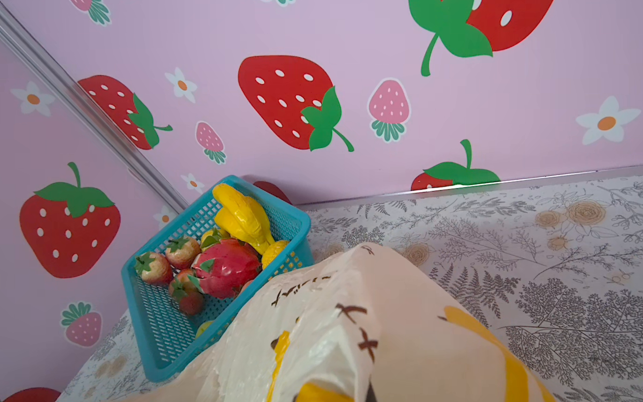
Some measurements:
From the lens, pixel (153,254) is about 61 centimeters away.
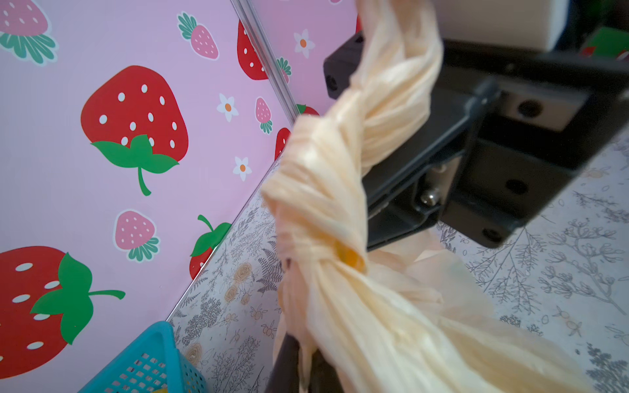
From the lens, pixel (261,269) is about 42 centimeters away.
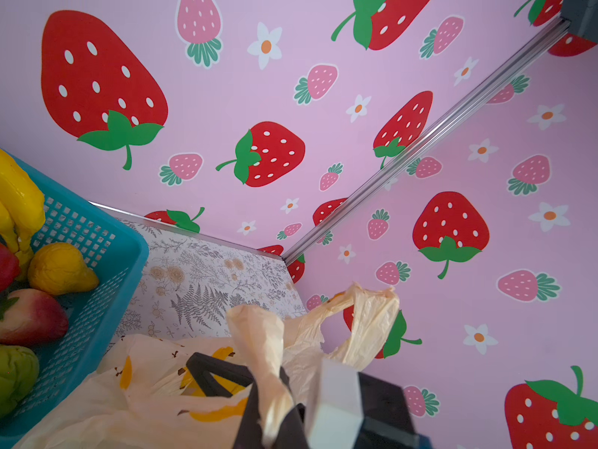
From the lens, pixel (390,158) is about 84 centimeters away.
